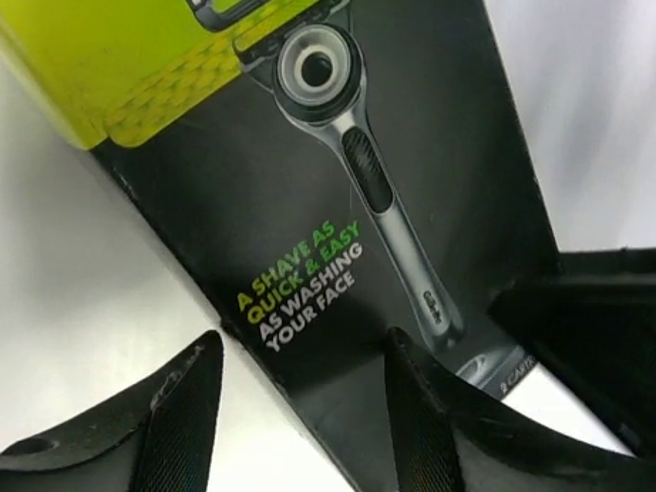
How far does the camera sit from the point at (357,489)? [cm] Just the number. 15.4
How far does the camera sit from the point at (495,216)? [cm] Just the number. 15.8
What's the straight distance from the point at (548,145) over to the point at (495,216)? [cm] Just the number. 10.4
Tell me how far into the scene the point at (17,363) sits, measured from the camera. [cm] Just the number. 15.2
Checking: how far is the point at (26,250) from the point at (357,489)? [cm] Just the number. 11.3
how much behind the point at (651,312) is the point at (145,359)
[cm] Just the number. 4.8
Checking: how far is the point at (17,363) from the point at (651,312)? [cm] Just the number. 16.2
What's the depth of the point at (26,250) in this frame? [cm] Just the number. 14.6
